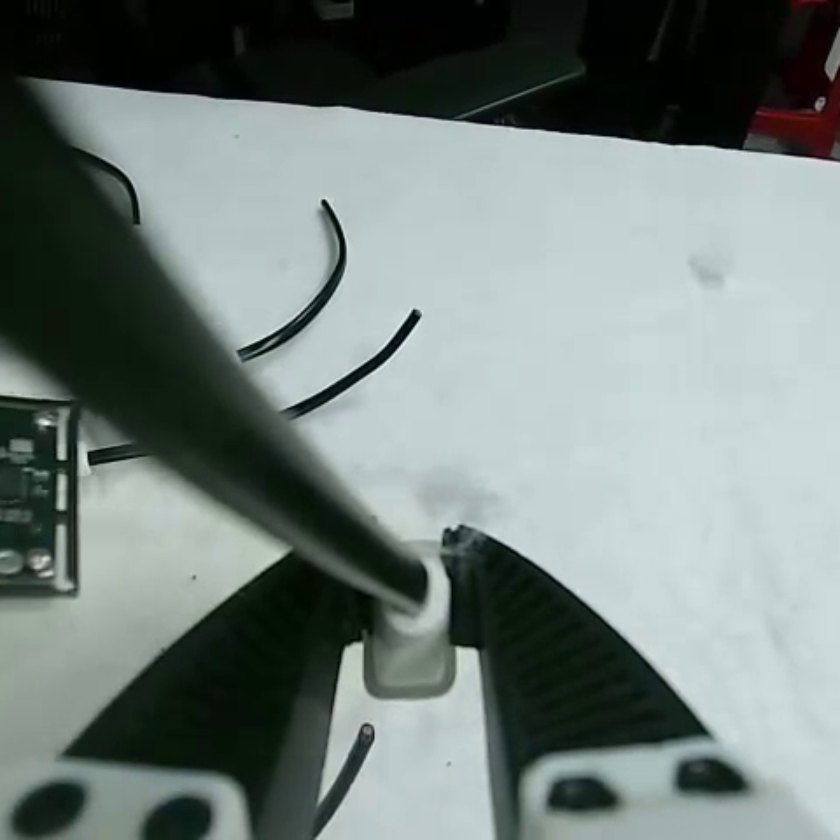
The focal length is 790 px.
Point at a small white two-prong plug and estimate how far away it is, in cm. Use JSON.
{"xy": [408, 662], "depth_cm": 12.2}
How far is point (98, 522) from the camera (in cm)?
25.3
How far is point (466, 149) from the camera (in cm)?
42.3
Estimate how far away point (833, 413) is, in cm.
30.8
